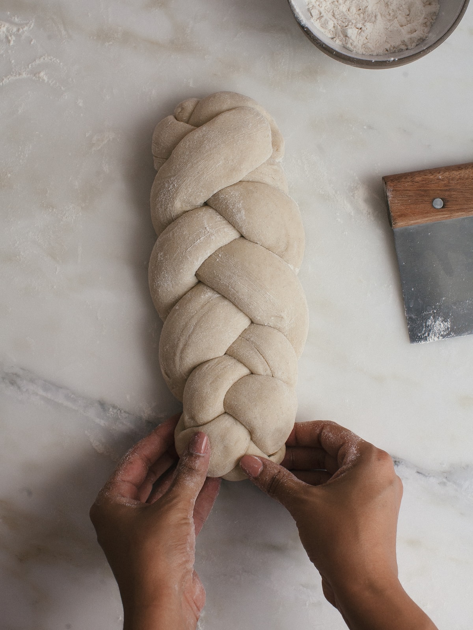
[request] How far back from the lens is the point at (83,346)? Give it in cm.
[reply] 46.8 centimeters
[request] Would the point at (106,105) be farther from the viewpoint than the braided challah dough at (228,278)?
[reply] Yes
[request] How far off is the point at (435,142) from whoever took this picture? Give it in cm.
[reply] 48.2 centimeters
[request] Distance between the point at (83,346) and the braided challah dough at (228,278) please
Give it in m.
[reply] 0.139 meters
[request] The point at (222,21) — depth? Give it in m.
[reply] 0.489 meters
